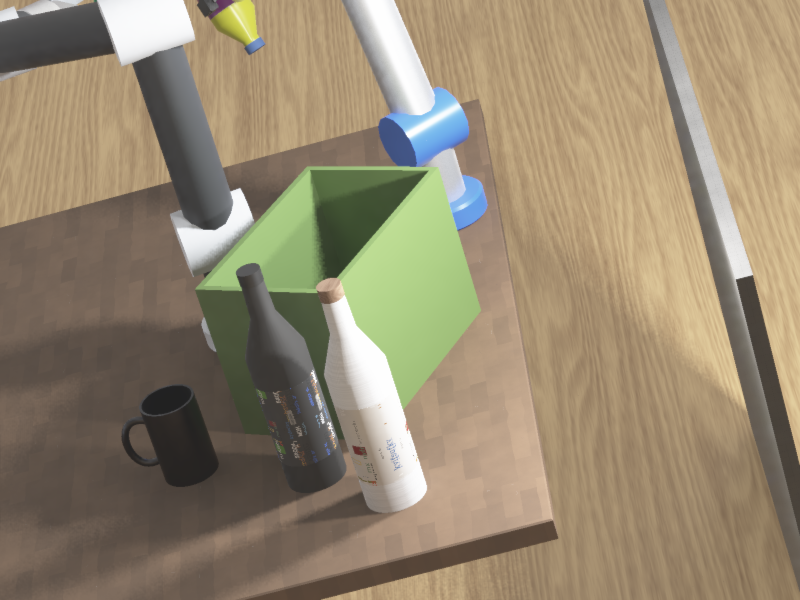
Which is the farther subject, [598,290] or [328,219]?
[598,290]

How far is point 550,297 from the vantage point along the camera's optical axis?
17.945 feet

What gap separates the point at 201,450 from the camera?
3871 mm

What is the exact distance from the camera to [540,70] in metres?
6.274

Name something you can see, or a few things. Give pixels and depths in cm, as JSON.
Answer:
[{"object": "mug", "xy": [174, 436], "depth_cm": 384.7}]

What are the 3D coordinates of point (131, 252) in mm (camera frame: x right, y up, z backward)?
(-390, 69, -4487)

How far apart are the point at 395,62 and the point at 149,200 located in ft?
1.935

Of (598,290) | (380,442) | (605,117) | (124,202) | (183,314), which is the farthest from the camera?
(605,117)

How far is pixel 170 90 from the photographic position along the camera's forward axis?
154.73 inches

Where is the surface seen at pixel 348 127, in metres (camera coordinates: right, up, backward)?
(-0.105, 0.351, -6.286)

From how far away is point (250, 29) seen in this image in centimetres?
456.2

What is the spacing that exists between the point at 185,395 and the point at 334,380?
32.8cm

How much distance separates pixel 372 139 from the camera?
4594 mm

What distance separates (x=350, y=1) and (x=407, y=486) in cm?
79.2

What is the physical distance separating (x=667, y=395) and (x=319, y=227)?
1176mm

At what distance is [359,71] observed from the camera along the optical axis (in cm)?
650.5

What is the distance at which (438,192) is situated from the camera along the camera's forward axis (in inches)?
156.06

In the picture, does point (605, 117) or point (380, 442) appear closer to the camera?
point (380, 442)
